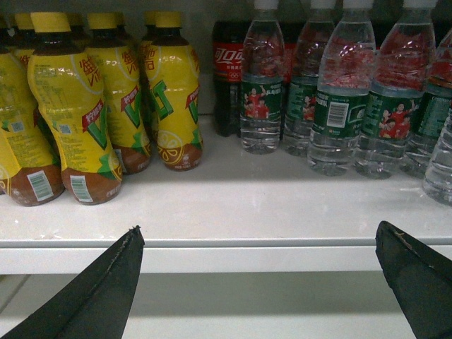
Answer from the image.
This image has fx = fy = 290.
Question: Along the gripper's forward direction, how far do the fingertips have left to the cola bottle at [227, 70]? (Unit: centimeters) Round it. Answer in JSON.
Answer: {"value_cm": 40}

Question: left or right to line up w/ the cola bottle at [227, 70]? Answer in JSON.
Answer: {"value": "left"}

